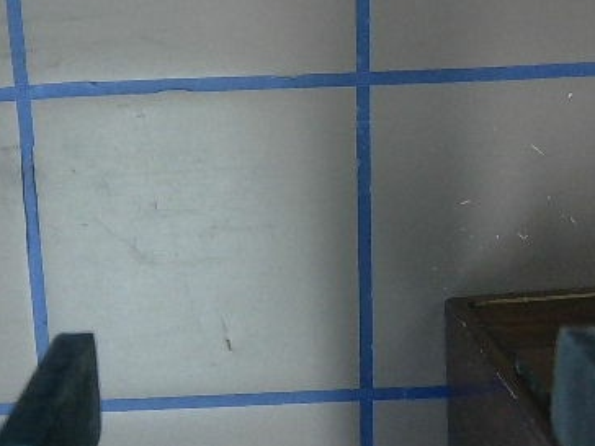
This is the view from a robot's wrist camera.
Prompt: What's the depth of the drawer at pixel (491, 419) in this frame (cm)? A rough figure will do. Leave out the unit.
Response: 48

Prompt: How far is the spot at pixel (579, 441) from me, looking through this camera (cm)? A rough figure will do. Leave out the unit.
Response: 14

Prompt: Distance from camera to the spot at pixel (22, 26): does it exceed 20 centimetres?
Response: Yes

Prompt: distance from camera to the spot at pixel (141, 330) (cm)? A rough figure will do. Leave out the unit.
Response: 57

